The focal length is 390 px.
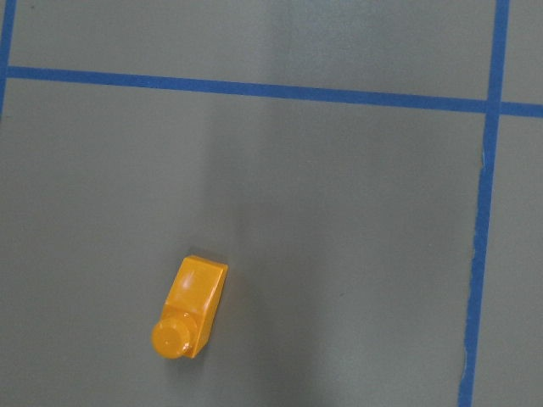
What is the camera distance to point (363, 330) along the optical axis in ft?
0.97

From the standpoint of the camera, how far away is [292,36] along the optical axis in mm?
308

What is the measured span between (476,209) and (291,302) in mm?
155

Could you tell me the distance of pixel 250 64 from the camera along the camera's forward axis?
0.31 meters

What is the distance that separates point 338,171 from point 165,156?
13.7 cm

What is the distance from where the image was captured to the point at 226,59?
0.31m

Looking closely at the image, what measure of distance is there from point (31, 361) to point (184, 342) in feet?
0.52

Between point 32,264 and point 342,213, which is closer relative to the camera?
point 342,213

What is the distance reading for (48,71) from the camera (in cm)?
32.5

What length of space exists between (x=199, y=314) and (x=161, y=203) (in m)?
0.09

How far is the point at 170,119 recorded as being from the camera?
315 mm

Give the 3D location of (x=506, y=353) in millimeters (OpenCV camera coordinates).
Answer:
(171, 111, 286)

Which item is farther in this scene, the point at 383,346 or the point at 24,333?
the point at 24,333

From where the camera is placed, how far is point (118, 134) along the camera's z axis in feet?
1.04

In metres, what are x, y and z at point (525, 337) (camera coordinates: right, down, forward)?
(0.185, 0.099, 0.285)

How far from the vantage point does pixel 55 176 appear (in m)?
0.32

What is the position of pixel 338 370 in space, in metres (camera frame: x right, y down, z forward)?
(0.049, 0.127, 0.296)

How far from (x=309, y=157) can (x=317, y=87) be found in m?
0.06

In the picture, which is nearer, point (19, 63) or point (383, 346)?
point (383, 346)

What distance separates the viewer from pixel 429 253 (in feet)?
0.96

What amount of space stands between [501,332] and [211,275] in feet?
0.71
